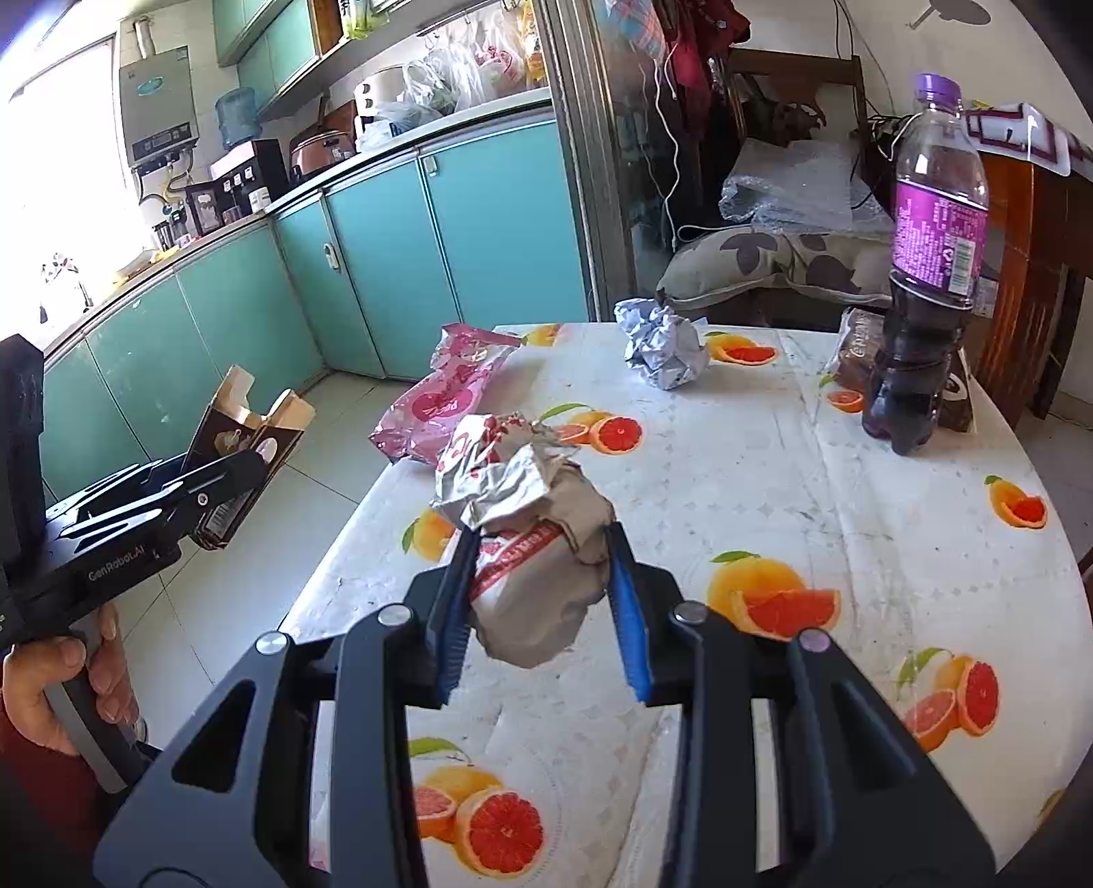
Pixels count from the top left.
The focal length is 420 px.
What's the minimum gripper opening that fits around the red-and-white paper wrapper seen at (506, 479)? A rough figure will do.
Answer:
0.04 meters
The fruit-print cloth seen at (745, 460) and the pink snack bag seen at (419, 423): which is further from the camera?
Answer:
the pink snack bag
